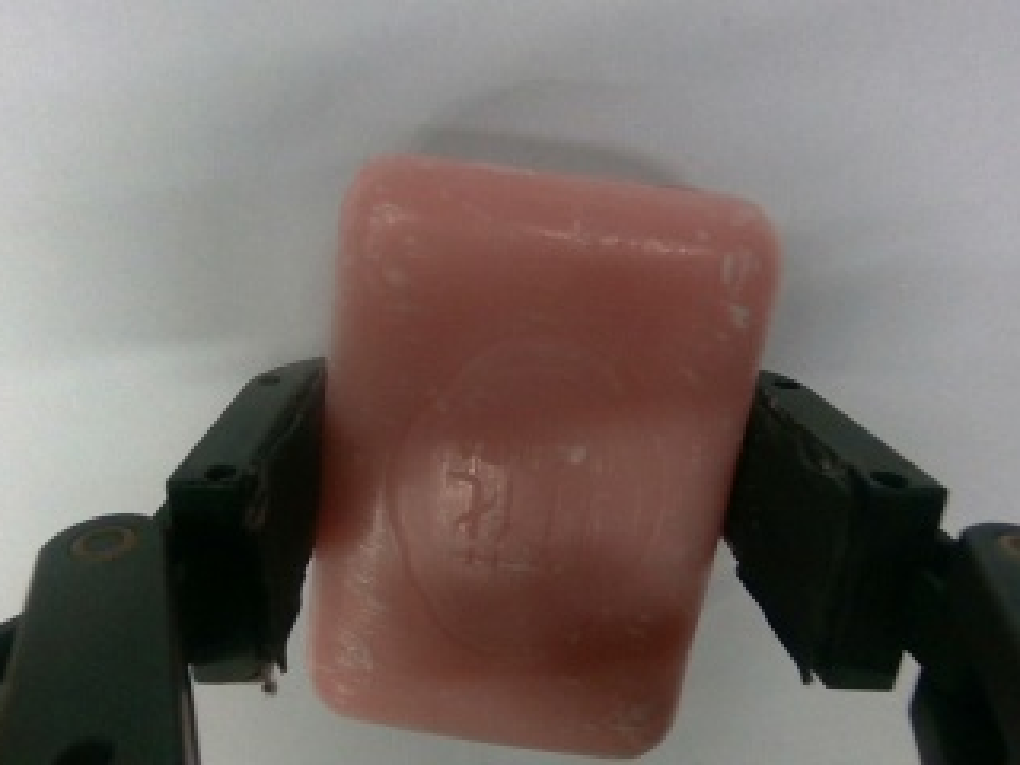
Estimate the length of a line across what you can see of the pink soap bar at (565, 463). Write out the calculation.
True size ≈ 4.5 cm
Opposite edges: (326, 434), (728, 483)
Size in the image = √((728 - 326)² + (483 - 434)²) = 405 px
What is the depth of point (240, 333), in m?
0.113
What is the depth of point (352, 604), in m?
0.080
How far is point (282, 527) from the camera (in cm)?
7.2
